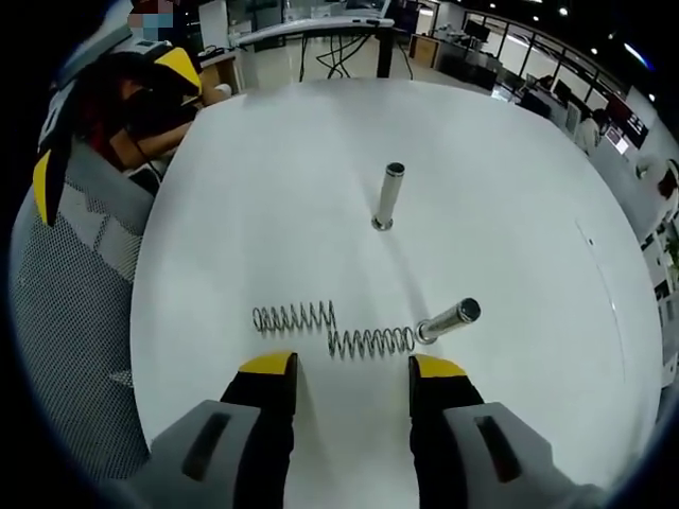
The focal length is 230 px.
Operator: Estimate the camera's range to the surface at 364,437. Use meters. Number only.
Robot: 0.106
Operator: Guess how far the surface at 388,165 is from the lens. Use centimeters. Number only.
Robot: 12.9
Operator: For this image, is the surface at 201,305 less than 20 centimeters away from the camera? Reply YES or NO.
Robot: YES
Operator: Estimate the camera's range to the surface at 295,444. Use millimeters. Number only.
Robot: 101
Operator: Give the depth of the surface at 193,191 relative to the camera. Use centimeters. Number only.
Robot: 19.7
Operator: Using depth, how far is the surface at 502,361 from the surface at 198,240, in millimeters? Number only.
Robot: 268
